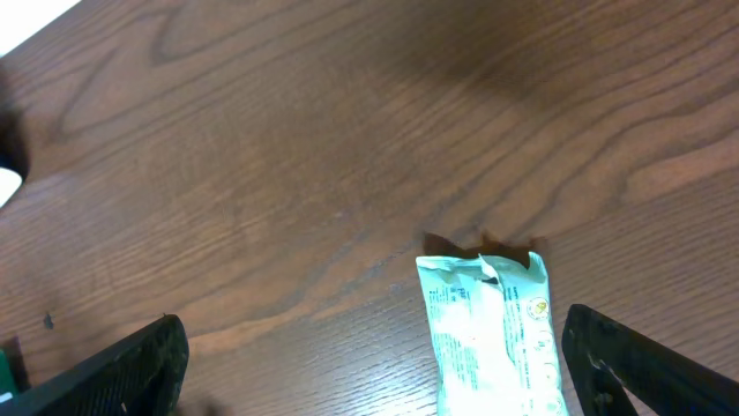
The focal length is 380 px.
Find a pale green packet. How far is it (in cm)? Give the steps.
Location: (486, 296)
Endpoints: (434, 344), (551, 328)
Size in pixels = √((551 - 434)² + (344 - 328)²) = 118 px
Real size ≈ 6.8 cm
Distance from the camera = focal length × real size / size in pixels = 380 × 6.8 / 118 = 21.9 cm
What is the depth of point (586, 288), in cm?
22.7
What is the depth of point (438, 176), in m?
0.254
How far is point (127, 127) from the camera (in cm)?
32.8
